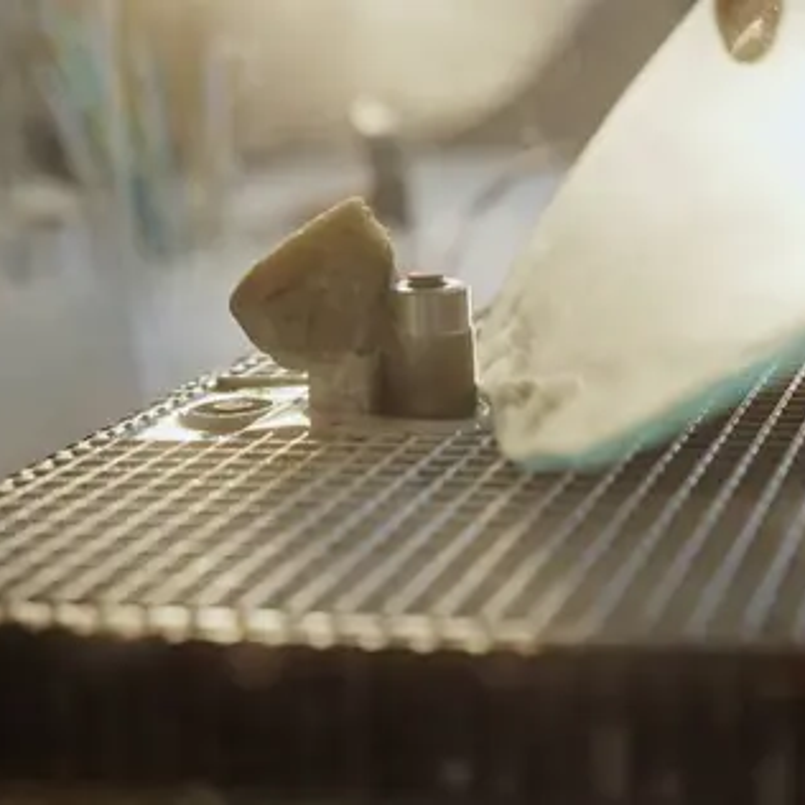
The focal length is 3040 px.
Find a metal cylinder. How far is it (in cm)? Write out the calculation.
Pixel: (431, 350)
Endpoints: (429, 276), (431, 419)
Size in the image = sqrt((431 - 429)^2 + (419 - 276)^2) = 143 px
Actual size ≈ 3.1 cm
Distance from the camera = focal length * actual size / size in the image = 3040 * 3.1 / 143 = 65.9 cm
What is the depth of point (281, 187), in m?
0.92
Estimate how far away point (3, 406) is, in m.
0.83
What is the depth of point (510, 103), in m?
0.91
